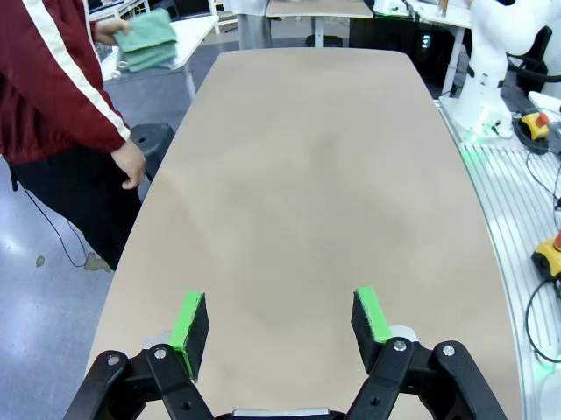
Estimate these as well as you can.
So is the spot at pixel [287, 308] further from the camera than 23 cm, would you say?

Yes

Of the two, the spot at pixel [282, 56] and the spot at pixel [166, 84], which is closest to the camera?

The spot at pixel [282, 56], it seems.

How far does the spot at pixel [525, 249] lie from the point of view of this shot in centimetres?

Estimated at 56.8 cm.

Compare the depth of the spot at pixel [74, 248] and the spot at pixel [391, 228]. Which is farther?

The farther one is the spot at pixel [74, 248].

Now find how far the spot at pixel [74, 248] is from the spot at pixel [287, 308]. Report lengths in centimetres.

It's about 168.1 cm.

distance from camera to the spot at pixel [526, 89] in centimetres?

Depth: 243.4 cm.

